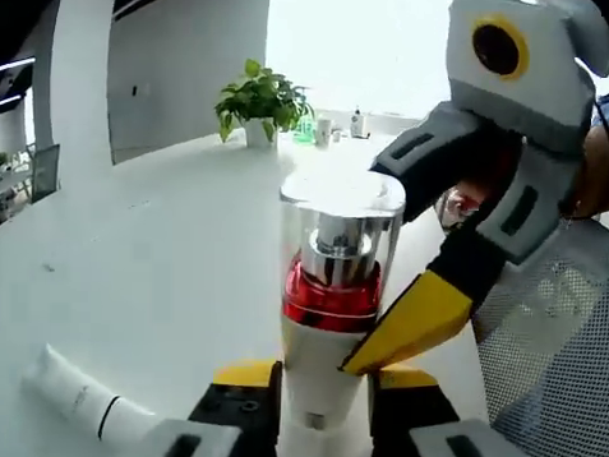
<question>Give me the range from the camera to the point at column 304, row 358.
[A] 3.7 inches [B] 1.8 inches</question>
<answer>[A]</answer>
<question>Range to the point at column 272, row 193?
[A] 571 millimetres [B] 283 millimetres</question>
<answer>[A]</answer>
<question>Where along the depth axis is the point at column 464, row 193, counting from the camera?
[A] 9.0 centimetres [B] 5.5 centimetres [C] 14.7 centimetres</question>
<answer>[C]</answer>
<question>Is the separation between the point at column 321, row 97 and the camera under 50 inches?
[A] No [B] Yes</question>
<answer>[A]</answer>
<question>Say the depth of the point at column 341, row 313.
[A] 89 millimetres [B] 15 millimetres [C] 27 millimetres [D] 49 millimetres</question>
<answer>[A]</answer>
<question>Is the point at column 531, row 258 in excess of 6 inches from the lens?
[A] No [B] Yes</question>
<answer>[A]</answer>
